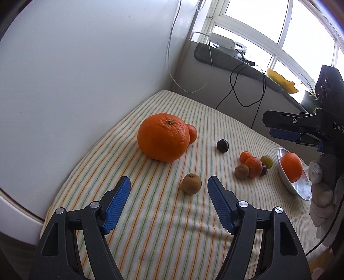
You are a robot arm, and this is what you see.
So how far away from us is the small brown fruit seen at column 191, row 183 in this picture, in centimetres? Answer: about 15.0 cm
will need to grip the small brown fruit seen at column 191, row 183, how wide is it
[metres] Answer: about 0.025 m
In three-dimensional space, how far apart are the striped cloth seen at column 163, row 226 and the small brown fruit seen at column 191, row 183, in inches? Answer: about 2.3 in
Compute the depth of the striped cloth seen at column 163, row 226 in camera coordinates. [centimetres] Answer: about 12.0 cm
